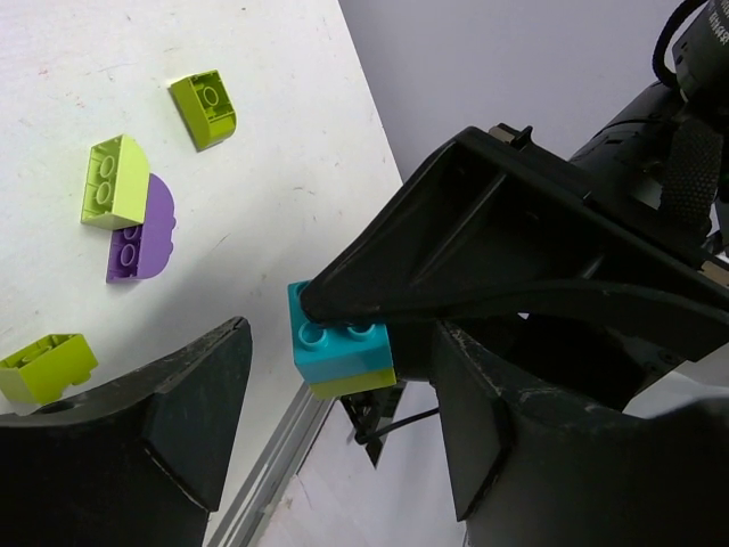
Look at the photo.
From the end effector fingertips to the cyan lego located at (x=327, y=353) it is 1.0 centimeters.
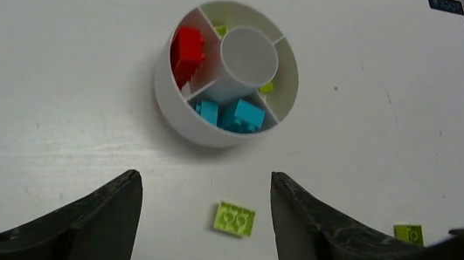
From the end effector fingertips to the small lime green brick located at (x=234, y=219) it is 26.1 centimeters.
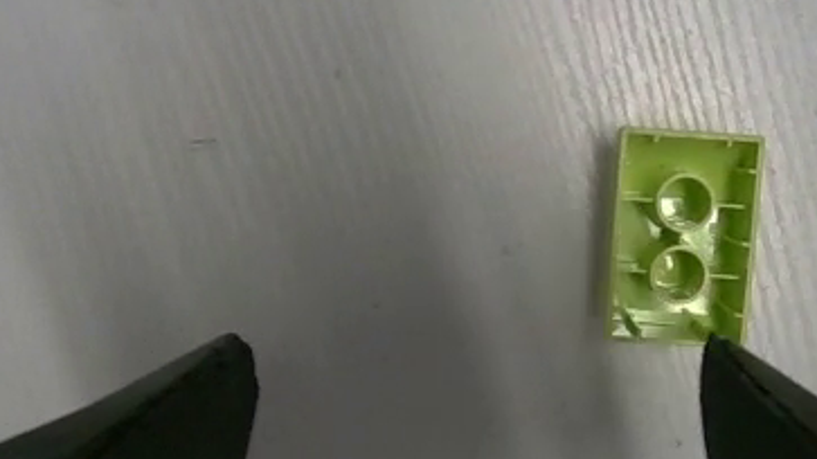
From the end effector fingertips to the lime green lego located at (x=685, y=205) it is 7.1 centimeters.
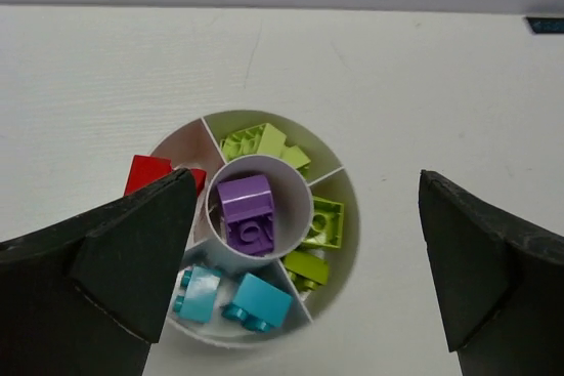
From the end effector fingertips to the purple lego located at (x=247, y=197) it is 11.1 centimeters.
